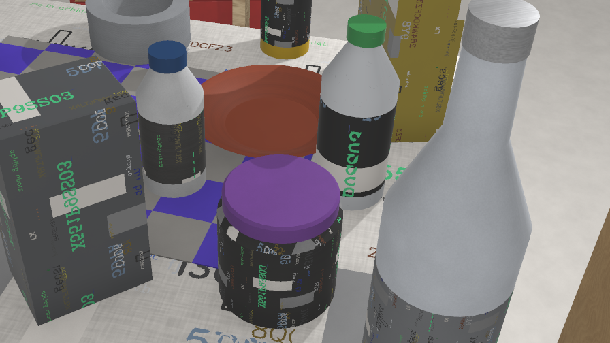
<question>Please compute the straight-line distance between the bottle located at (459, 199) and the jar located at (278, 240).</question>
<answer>about 17.9 cm</answer>
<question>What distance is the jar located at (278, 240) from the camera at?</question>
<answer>about 52.1 cm</answer>
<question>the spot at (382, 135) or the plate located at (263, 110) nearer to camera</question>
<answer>the spot at (382, 135)</answer>
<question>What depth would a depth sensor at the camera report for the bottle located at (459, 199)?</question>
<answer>about 36.9 cm</answer>
